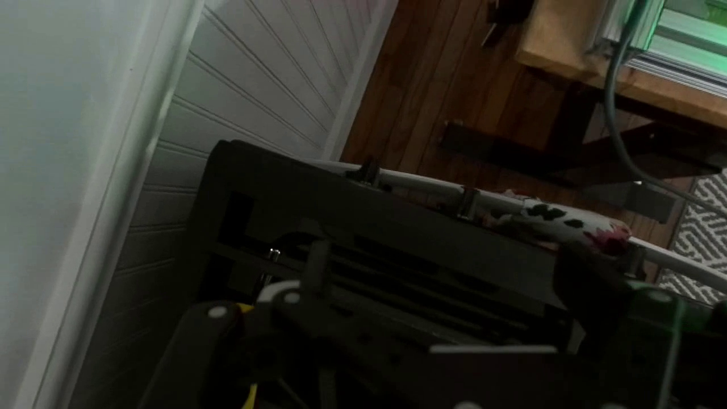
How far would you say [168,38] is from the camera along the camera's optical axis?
0.361m

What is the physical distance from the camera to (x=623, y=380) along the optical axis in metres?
0.076

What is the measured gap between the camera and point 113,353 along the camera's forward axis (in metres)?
0.445

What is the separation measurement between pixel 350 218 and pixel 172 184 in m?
0.239

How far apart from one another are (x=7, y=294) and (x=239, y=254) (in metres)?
0.171

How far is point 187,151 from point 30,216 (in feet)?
0.559

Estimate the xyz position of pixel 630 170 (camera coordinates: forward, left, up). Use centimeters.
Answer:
(47.6, -30.1, 4.2)

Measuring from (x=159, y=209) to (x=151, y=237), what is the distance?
0.031 meters

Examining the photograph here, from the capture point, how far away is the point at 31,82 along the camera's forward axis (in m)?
0.270

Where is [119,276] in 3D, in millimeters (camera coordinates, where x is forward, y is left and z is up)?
(407, 241, -69)

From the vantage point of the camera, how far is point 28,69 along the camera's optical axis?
0.869 feet

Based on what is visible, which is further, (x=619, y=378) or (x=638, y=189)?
(x=638, y=189)

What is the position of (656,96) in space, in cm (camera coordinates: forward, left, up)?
(39.3, -27.4, 10.4)

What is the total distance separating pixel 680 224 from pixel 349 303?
141.4 cm

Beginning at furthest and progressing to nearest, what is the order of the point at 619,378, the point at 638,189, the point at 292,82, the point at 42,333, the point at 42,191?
1. the point at 638,189
2. the point at 292,82
3. the point at 42,333
4. the point at 42,191
5. the point at 619,378

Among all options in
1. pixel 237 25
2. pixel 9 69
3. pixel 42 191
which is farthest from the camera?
pixel 237 25

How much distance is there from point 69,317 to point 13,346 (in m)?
0.040

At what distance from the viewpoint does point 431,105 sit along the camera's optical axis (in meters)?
1.328

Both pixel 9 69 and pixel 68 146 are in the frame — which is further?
pixel 68 146

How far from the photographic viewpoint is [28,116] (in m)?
0.276

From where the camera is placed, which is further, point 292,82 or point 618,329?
point 292,82

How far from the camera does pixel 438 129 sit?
1.322 m

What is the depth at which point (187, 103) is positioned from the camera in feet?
1.391
